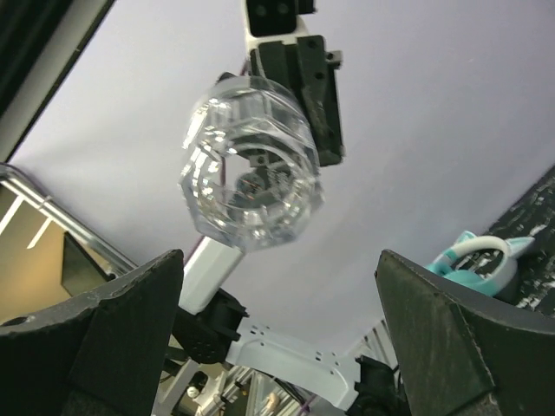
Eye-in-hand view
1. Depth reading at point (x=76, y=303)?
Around 8.6 cm
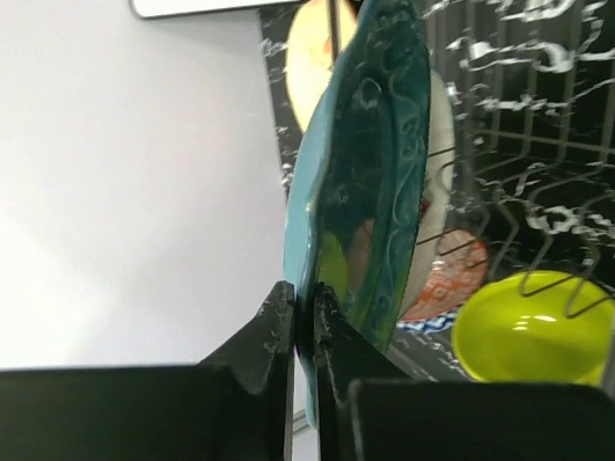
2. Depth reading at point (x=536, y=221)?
Around 38.7 cm
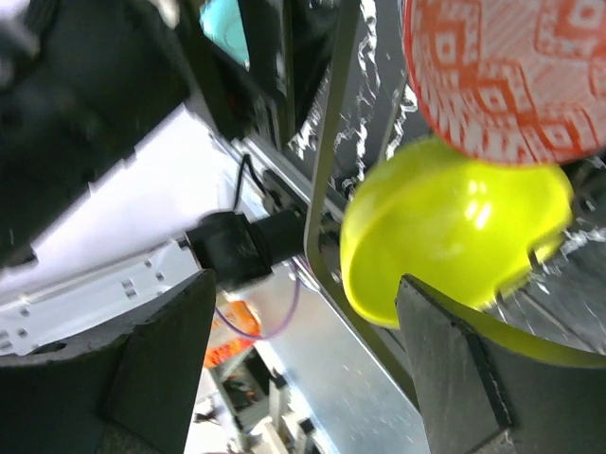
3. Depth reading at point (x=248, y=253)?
Around 39.5 cm
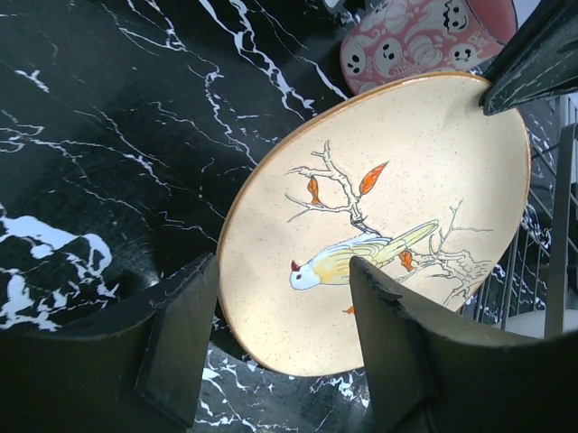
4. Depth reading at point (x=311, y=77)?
Around 30.2 cm
